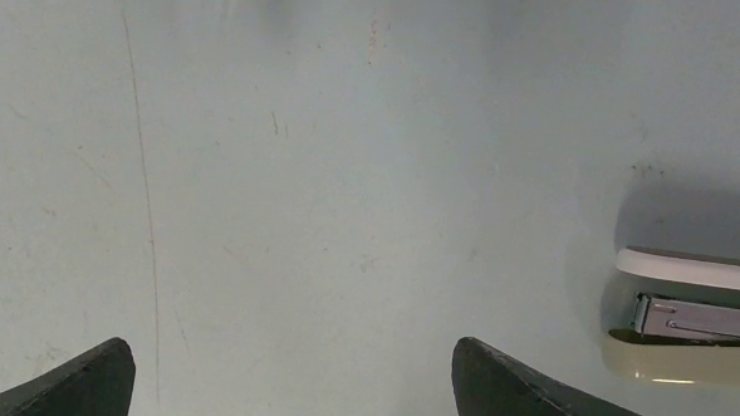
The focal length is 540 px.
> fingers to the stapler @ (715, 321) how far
About 16.9 centimetres.
